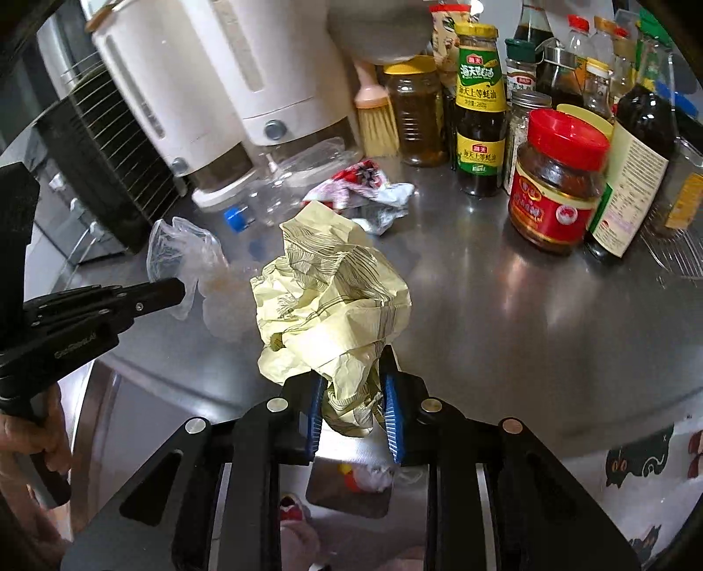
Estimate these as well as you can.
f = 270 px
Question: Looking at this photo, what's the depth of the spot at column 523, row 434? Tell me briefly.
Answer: It's 0.057 meters away.

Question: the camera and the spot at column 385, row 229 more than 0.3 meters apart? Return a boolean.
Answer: false

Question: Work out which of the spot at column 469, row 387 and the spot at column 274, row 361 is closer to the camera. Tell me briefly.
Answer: The spot at column 274, row 361 is nearer.

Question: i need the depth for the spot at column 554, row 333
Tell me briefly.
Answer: It's roughly 0.160 meters from the lens.

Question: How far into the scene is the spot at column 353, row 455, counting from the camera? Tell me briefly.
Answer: That's 0.151 meters.

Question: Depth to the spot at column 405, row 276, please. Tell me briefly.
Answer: Estimated at 0.222 meters.

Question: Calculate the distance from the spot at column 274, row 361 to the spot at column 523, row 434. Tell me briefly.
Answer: Around 0.098 meters.

